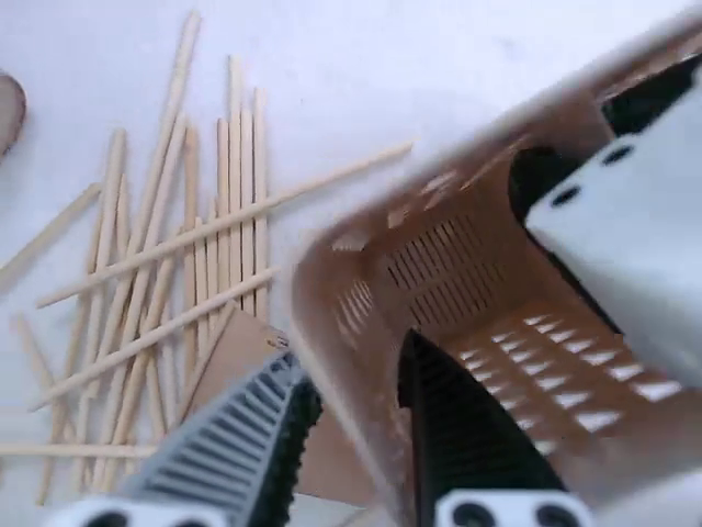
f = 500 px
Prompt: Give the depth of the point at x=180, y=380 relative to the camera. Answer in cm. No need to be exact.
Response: 24 cm.

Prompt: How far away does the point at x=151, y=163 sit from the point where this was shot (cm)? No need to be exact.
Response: 23 cm.

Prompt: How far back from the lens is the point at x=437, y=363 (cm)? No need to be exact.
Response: 12 cm.

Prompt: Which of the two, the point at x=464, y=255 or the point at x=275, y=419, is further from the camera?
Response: The point at x=464, y=255.

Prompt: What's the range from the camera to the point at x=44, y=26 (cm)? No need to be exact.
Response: 22 cm.

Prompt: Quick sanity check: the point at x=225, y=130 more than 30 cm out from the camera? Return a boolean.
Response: False

